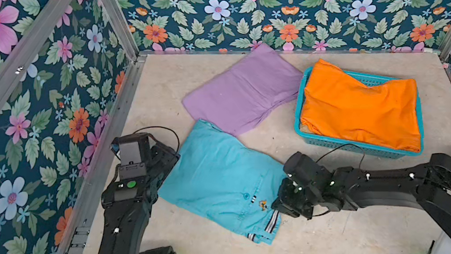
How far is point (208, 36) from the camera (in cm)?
121.3
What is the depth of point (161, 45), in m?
1.245
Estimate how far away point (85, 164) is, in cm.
98.0
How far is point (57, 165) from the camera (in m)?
0.861
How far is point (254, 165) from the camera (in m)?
0.916
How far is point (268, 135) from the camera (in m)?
1.011
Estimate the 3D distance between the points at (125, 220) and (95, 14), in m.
0.751
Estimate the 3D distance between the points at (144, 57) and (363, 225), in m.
0.940
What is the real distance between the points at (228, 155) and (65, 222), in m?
0.474
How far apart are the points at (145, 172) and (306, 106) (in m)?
0.474
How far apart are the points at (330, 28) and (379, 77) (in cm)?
26.3
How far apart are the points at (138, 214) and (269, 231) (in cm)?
37.2
